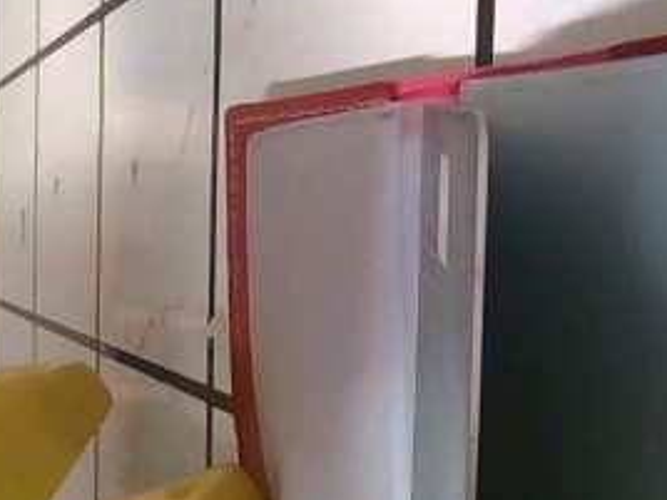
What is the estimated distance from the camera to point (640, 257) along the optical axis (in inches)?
3.54

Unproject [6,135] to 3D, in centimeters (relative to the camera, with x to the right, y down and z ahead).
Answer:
(-14.6, -5.1, 46.2)

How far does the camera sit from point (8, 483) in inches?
9.94

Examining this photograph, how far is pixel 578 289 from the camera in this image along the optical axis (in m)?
0.098

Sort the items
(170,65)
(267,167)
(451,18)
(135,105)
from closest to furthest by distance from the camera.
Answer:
(451,18), (267,167), (170,65), (135,105)

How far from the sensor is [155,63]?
25.5 centimetres

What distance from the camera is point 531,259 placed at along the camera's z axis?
10.5cm

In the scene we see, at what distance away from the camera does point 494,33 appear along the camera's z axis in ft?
0.410

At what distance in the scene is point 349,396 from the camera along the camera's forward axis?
143 mm

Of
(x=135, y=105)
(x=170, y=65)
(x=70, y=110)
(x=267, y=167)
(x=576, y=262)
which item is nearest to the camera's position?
(x=576, y=262)

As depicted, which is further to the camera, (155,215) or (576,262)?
(155,215)

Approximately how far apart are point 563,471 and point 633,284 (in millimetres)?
23

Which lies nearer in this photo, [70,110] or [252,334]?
[252,334]

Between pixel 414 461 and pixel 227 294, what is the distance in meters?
0.091

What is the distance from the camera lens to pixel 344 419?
0.144 metres

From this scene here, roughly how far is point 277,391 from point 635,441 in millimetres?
86

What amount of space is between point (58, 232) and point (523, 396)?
27.7cm

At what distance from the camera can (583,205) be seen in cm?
9.7

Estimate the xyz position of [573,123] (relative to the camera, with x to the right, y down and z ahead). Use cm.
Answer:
(2.5, -1.3, 9.9)

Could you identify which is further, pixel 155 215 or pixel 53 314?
pixel 53 314

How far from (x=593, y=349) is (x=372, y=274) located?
0.046m

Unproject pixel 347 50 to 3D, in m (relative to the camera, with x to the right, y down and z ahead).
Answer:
(0.003, -0.032, 0.162)

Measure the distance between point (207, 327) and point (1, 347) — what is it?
0.286m
